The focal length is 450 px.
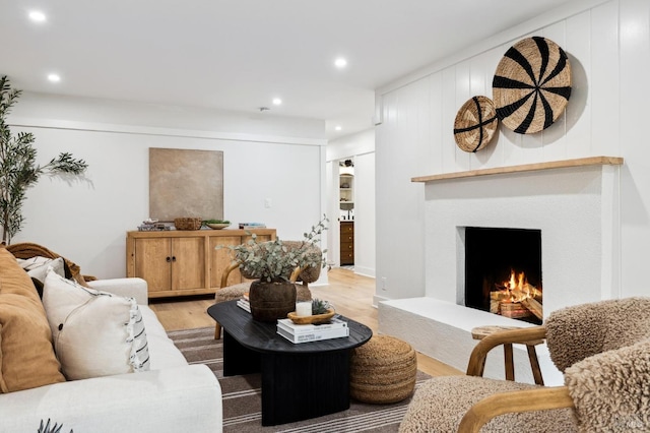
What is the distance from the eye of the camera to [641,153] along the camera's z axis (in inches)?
101

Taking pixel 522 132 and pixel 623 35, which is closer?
pixel 623 35

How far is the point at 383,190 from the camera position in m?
4.90

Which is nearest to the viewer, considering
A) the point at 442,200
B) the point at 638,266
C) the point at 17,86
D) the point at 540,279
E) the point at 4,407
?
the point at 4,407

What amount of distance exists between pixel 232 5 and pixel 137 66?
65.2 inches

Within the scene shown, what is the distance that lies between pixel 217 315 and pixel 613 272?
2.38m

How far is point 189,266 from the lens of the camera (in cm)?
534

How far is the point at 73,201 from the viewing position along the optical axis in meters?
5.23

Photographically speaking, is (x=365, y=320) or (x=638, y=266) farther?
(x=365, y=320)

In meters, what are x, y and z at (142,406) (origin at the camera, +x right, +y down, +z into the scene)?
(-0.49, 0.51, 1.20)

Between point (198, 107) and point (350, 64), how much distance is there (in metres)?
2.50

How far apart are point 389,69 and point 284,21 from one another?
4.71 ft

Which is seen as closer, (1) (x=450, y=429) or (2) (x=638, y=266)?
(1) (x=450, y=429)

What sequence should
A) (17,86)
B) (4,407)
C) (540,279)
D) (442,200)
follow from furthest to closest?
(17,86) > (442,200) > (540,279) > (4,407)

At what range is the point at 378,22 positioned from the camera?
3279 mm

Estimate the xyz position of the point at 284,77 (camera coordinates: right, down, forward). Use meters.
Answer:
(-0.41, -1.41, 4.56)

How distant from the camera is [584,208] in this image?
267 centimetres

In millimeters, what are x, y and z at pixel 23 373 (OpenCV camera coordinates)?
(-809, 422, 1204)

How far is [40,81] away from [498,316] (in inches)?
195

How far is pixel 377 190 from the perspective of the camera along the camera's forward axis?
4.99m

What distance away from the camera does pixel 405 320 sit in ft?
11.5

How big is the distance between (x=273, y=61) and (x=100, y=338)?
3287 mm

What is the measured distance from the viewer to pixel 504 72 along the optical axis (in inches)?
131
